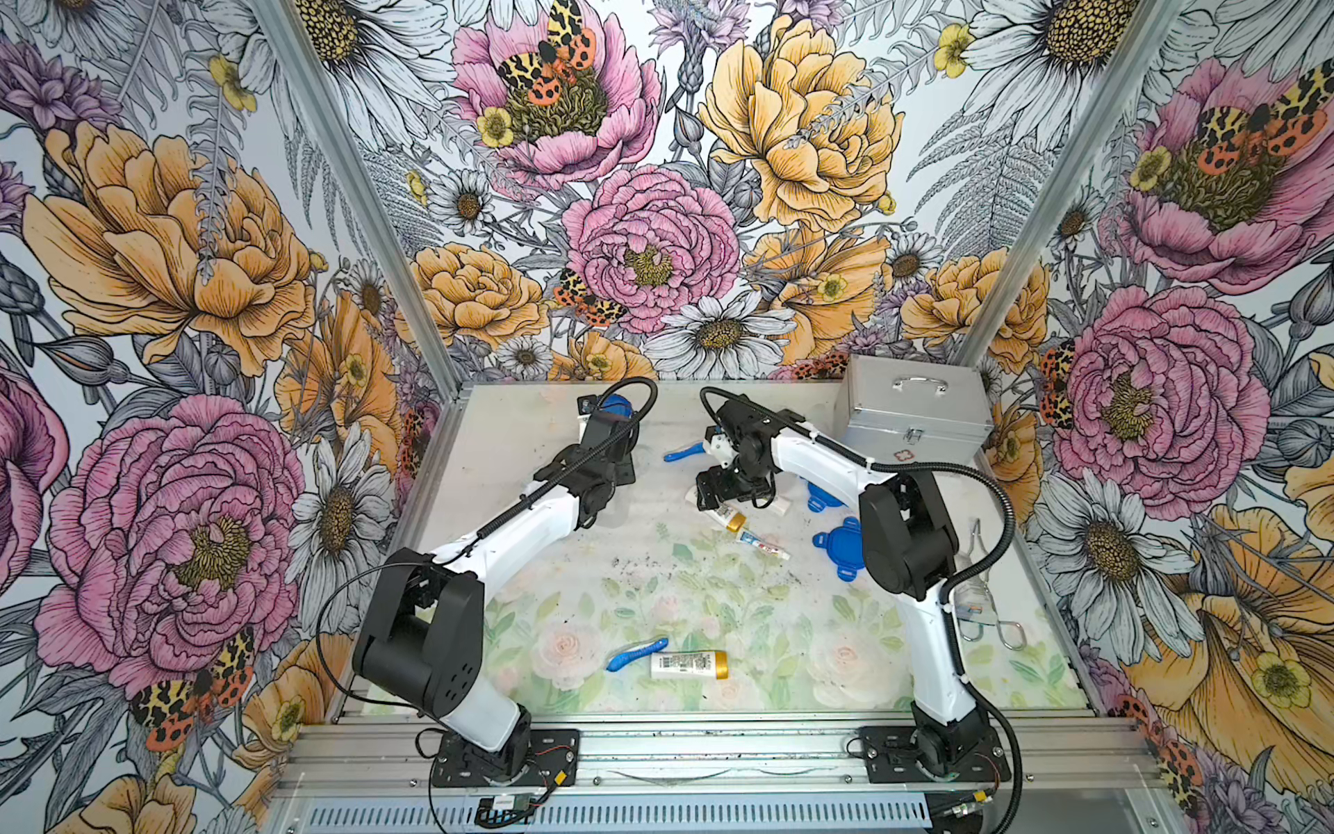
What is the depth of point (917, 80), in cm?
81.1
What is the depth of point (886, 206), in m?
0.951
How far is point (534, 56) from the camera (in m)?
0.780
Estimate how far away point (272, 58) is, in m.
0.734
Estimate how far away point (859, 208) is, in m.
0.958
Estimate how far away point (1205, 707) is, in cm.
68.2
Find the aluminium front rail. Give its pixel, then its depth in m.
(770, 780), 0.746 m
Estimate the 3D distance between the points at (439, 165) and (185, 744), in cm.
87.0
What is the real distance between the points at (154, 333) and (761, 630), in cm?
87.7
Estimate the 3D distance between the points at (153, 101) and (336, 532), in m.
0.597
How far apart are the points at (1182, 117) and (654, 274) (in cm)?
81.3
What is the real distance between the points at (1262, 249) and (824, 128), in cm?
57.8
